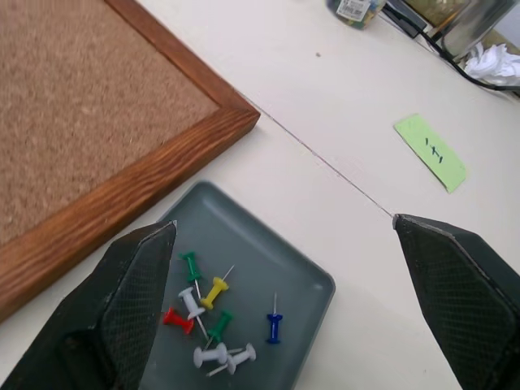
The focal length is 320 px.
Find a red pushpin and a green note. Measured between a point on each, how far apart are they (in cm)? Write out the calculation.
Red pushpin: pixel (172, 317), depth ≈ 14.2 cm
Green note: pixel (425, 142), depth ≈ 30.6 cm
Difference in the image plane ≈ 22.5 cm
Depth difference = 30.6 - 14.2 = 16.4 cm
Straight-line distance = √(difference in the image plane² + depth difference²) = √(22.5² + 16.4²) = 27.8 cm
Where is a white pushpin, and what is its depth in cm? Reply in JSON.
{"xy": [249, 353], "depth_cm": 14.9}
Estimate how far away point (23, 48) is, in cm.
15.9
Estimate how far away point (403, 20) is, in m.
0.415
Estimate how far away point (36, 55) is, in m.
0.160
